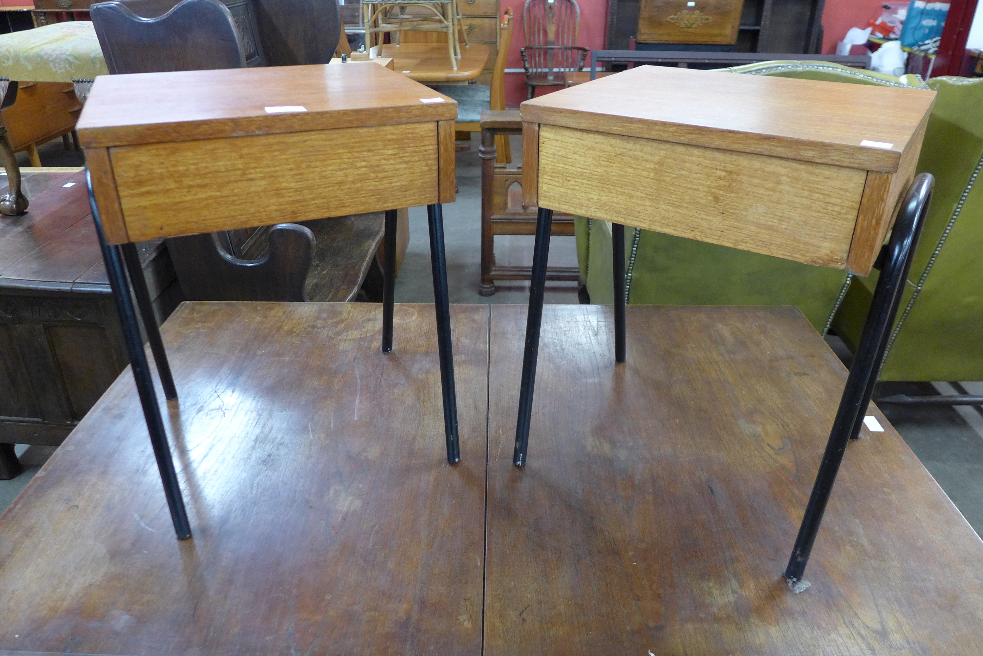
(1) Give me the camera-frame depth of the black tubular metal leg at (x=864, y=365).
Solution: 90.8 cm.
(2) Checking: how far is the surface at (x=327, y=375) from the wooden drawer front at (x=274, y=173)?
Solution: 49.8 cm.
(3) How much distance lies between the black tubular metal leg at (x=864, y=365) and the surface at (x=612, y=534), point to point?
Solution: 36.6 cm.
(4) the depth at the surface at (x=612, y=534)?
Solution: 111.1 cm.
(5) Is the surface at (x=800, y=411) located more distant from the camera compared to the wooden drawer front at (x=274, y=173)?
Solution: Yes.
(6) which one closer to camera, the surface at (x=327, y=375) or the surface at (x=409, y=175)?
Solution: The surface at (x=409, y=175).
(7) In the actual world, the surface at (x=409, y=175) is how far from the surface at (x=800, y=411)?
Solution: 68.2 cm.
